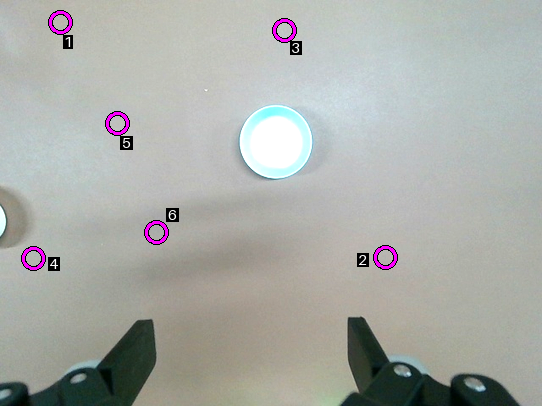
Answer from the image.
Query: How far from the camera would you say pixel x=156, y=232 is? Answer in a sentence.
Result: Measured from the camera, pixel x=156, y=232 is 625 millimetres away.
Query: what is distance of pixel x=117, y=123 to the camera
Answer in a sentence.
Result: In camera coordinates, pixel x=117, y=123 has a depth of 593 millimetres.
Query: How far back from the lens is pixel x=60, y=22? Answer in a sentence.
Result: From the viewpoint of this photo, pixel x=60, y=22 is 566 millimetres away.
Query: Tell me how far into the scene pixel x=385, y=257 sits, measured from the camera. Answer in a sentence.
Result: In this image, the depth of pixel x=385, y=257 is roughly 622 millimetres.
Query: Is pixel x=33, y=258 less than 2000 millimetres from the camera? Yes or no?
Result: Yes.
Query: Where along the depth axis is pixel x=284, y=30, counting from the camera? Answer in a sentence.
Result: Pixel x=284, y=30 has a depth from the camera of 559 millimetres.
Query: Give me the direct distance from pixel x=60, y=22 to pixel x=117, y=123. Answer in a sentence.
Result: The straight-line distance between pixel x=60, y=22 and pixel x=117, y=123 is 192 millimetres.
